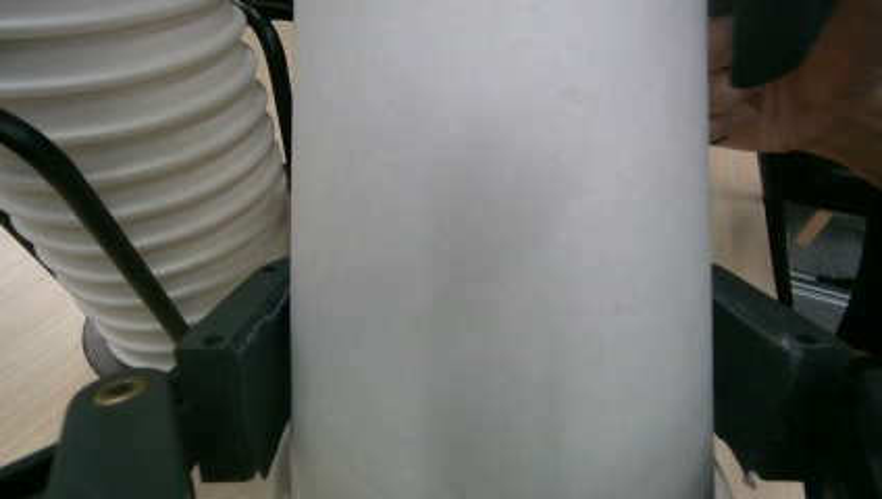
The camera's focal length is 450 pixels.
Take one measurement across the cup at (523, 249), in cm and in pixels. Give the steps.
Physical size: about 6.1 cm
Edge pixels: (292, 249), (708, 249)
Apparent size = 708 - 292 = 416 px
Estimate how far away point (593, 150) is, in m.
0.054
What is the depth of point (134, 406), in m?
0.057
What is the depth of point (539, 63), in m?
0.052
